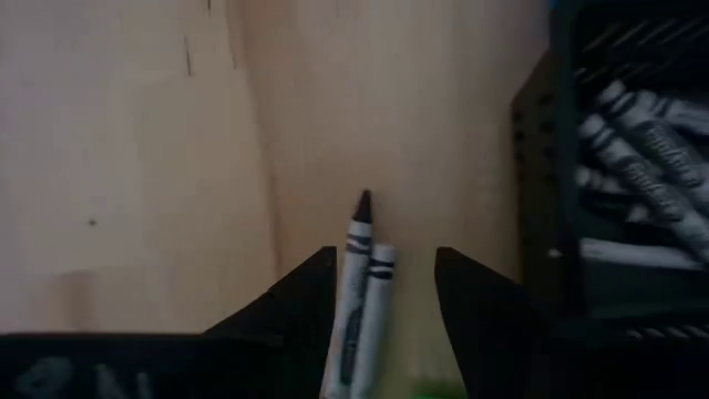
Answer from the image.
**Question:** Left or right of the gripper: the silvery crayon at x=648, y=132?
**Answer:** right

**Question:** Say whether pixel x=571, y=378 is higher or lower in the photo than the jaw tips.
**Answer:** lower

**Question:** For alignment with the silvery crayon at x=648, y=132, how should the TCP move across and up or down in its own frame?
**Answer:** right: 0.088 metres / up: 0.037 metres

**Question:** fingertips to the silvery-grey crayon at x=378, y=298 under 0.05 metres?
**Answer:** yes

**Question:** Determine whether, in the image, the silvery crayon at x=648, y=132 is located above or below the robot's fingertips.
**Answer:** above

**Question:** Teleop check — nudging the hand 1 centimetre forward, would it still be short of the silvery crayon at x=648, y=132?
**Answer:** yes

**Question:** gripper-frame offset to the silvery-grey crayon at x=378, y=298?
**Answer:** left: 0.003 metres / down: 0.021 metres / forward: 0.013 metres

